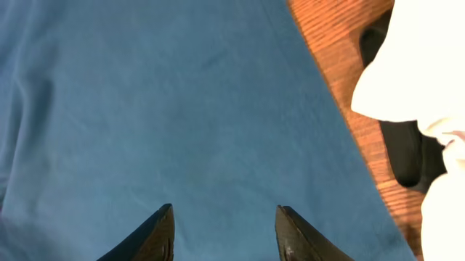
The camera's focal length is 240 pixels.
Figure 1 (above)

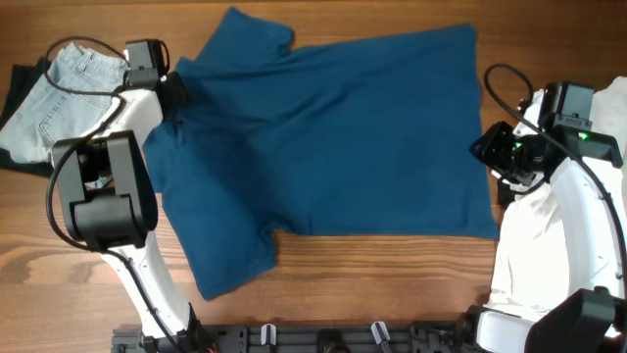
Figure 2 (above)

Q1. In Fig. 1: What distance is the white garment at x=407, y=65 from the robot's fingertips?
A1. 6.0 inches

